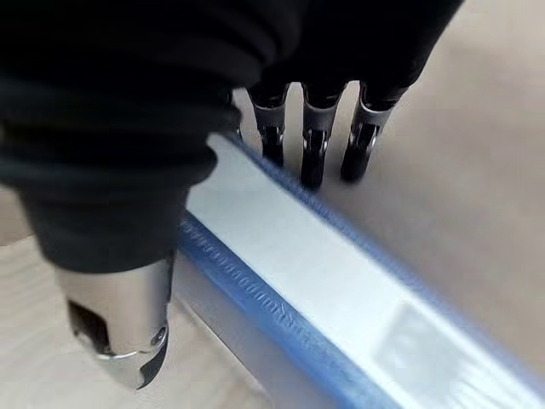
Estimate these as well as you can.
<question>Find which of the spot at pixel (272, 279) and the spot at pixel (128, 264) lies farther from the camera.</question>
<answer>The spot at pixel (272, 279), by depth.</answer>
<question>Depth estimate for the spot at pixel (382, 288), please. In metres, please.</question>
<answer>That's 0.087 m.</answer>
<question>Find the distance between the spot at pixel (251, 273) and the camera. In metres, please.</question>
<answer>I'd estimate 0.088 m.</answer>
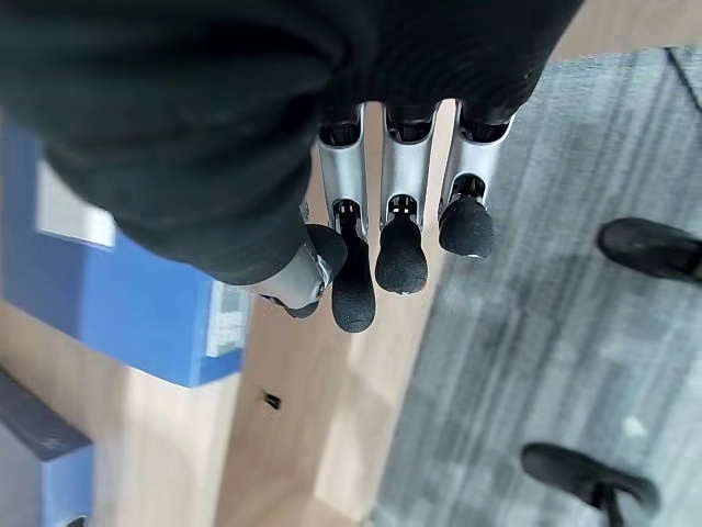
<question>Find which of the spot at pixel (441, 491) and the spot at pixel (297, 186) lies farther from the camera.</question>
<answer>The spot at pixel (441, 491), by depth.</answer>
<question>Depth estimate for the spot at pixel (648, 240), please. In metres, please.</question>
<answer>That's 0.475 m.</answer>
<question>Find the distance between the spot at pixel (436, 83) and the camera. In metres, please.</question>
<answer>I'd estimate 0.071 m.</answer>
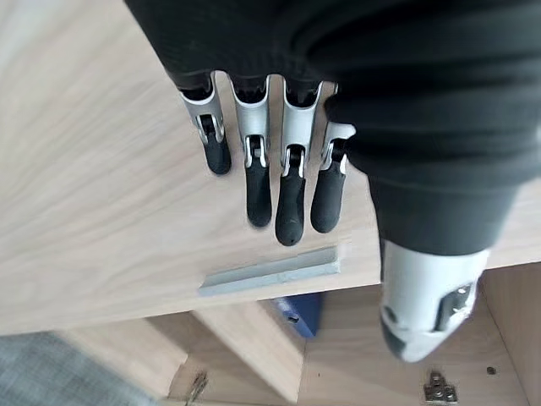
<question>Depth estimate for the spot at pixel (431, 278), please. In metres, please.</question>
<answer>That's 0.067 m.</answer>
<question>Find the distance between the spot at pixel (43, 88) and the camera. In metres, please.</question>
<answer>I'd estimate 0.182 m.</answer>
